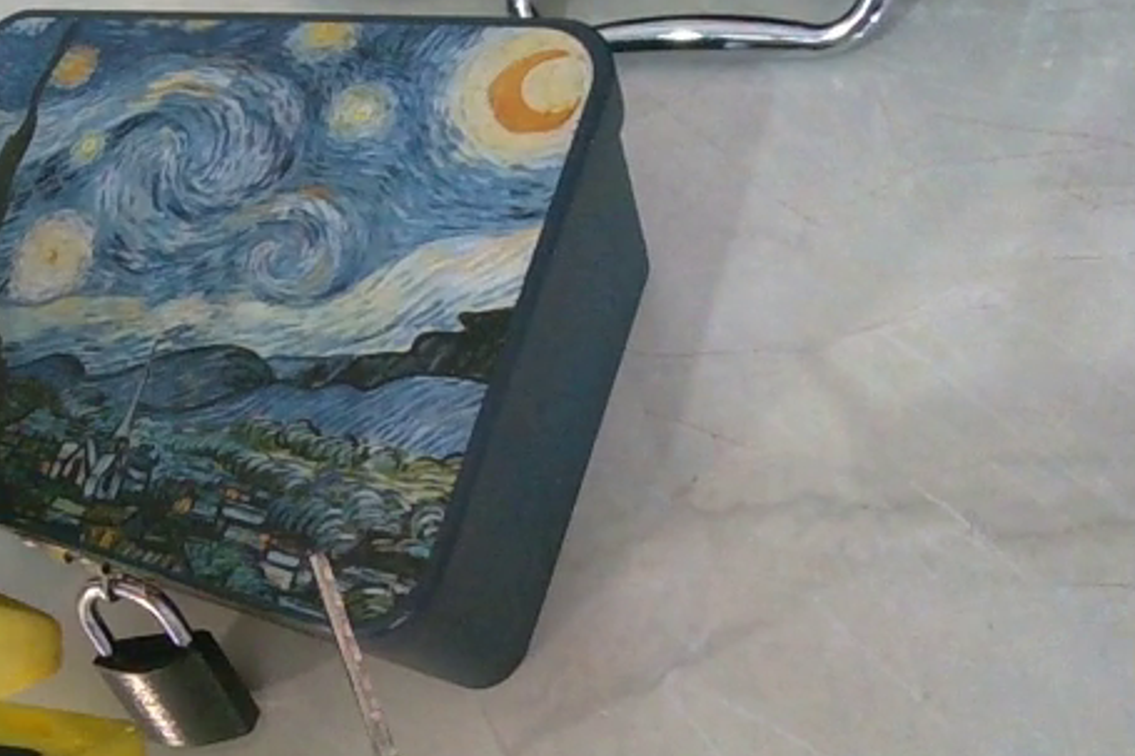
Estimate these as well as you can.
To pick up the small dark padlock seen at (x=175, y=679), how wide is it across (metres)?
About 0.026 m.
